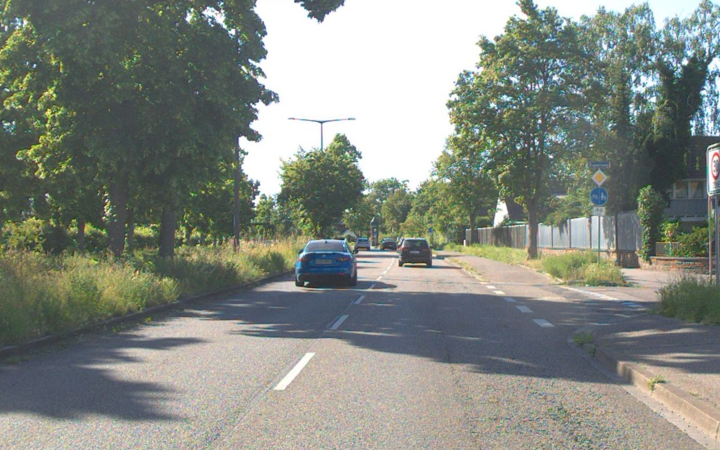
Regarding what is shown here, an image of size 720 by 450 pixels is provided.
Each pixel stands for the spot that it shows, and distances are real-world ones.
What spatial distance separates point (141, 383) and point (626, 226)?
1245 inches

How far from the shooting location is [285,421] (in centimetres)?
810

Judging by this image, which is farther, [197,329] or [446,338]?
[197,329]

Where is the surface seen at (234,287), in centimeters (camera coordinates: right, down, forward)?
(-357, 170, 2703)

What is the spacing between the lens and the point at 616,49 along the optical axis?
157 ft

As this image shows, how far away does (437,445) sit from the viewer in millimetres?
6961

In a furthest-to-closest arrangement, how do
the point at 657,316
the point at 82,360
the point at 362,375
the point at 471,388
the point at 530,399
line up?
the point at 657,316, the point at 82,360, the point at 362,375, the point at 471,388, the point at 530,399

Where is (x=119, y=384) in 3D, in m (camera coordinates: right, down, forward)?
(-2.61, 1.66, 10.38)

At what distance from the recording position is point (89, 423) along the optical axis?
27.1 feet

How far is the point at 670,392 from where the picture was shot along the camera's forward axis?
860 centimetres

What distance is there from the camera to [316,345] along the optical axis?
13.6 m

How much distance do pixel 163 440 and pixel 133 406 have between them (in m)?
1.64

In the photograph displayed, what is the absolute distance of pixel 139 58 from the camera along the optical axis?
2194 cm

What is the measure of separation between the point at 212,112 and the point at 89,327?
9689mm

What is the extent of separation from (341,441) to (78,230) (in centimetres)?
6688

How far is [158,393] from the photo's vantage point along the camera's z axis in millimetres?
9819

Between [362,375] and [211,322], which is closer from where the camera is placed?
[362,375]

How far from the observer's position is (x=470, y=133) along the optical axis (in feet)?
146

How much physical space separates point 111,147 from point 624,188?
28206 mm

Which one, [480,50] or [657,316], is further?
[480,50]

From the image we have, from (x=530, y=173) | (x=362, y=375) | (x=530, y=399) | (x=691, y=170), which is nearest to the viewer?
(x=530, y=399)

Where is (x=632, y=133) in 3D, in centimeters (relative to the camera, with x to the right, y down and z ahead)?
(1510, -484, 5038)

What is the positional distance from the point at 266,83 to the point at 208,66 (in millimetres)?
1743
